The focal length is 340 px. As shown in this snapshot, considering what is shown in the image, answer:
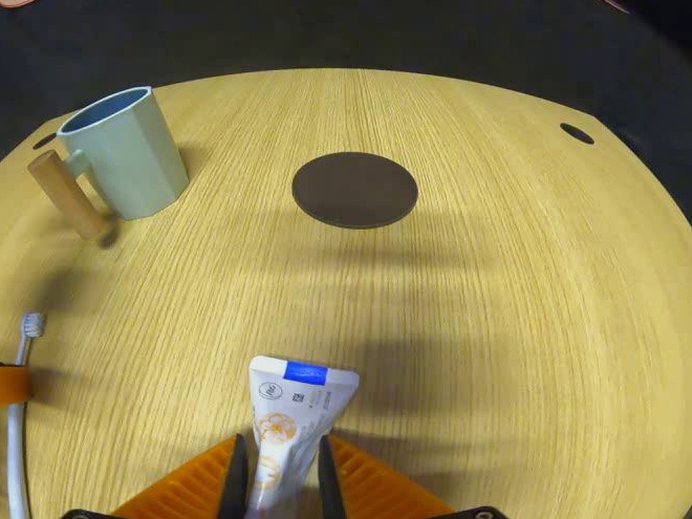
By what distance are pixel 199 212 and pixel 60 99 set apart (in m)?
0.58

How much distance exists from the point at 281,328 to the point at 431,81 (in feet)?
1.49

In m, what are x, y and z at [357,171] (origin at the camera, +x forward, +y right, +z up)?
(0.249, 0.010, 0.077)

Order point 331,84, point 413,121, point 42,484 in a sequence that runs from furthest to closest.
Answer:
1. point 331,84
2. point 413,121
3. point 42,484

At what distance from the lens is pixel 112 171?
0.582 ft

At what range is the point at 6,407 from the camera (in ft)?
0.35

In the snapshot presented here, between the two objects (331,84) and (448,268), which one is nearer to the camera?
(448,268)

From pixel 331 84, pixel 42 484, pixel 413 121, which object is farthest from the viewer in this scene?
pixel 331 84

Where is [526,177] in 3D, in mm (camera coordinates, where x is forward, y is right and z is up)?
(267, 168, 88)

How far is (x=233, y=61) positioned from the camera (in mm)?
421

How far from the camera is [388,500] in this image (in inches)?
3.10

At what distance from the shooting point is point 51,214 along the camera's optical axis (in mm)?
230

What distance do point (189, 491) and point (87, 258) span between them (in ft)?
0.67

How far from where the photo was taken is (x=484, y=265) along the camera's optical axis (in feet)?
0.65

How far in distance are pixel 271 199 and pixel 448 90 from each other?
34.0cm

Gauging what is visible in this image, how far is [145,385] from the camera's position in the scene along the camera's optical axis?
5.43 inches

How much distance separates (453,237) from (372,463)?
6.25 inches

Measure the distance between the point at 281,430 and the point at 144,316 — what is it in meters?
0.11

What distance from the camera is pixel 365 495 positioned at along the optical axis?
0.269ft

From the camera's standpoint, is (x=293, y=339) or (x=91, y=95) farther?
(x=91, y=95)

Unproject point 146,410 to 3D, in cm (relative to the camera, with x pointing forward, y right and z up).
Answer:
(12.9, -9.8, -8.5)

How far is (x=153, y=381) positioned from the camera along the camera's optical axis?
0.14 metres

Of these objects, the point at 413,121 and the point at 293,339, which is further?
the point at 413,121
